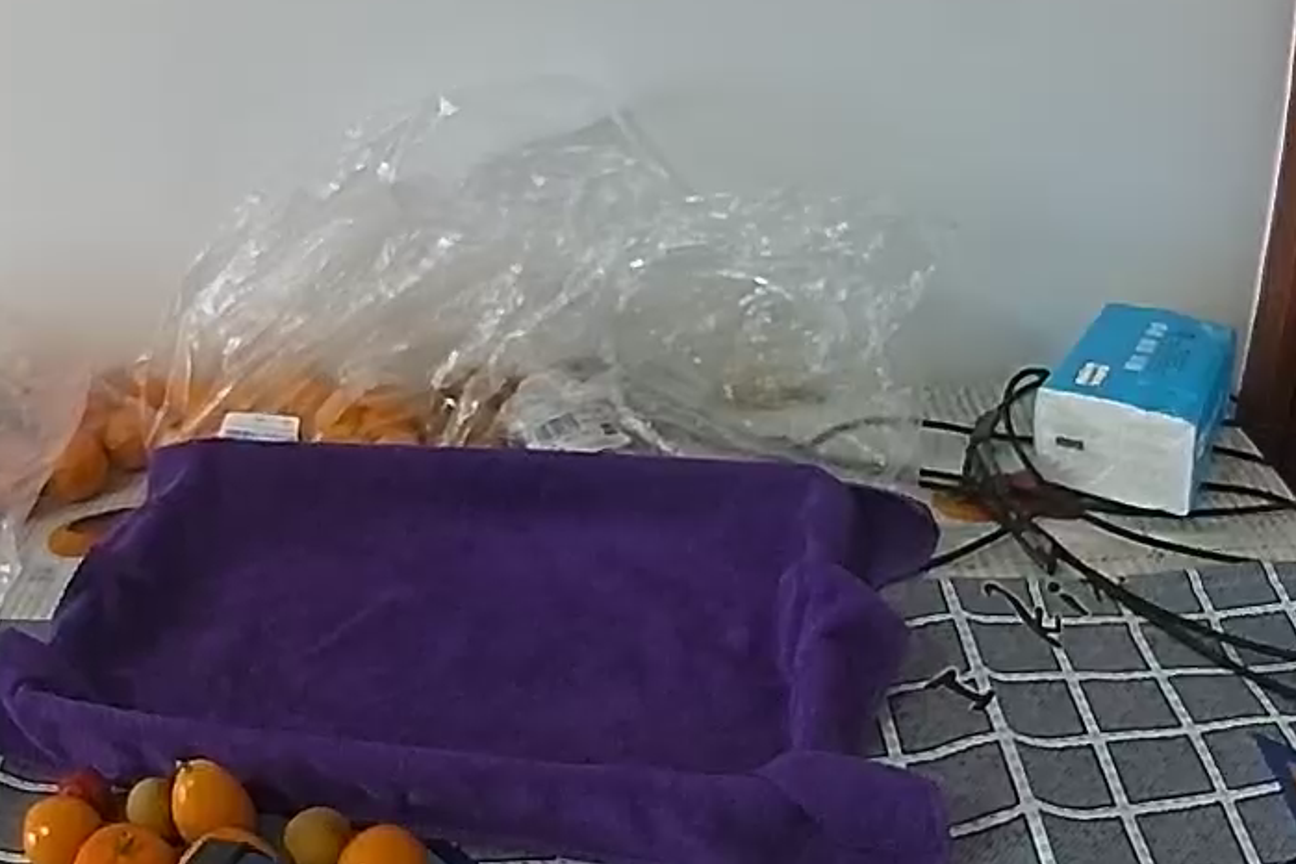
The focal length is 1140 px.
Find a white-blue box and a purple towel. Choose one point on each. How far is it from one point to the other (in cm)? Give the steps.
White-blue box: at (1128, 412), depth: about 56.3 cm
Purple towel: at (635, 664), depth: about 47.2 cm
Difference in the image plane: about 26.5 cm
Depth difference = 56.3 - 47.2 = 9.1 cm
Total distance = sqrt(difference in the image plane^2 + depth difference^2) = sqrt(26.5^2 + 9.1^2) = 28.0 cm
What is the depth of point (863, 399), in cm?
62.5
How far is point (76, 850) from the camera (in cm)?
35.5
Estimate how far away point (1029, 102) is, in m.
0.64
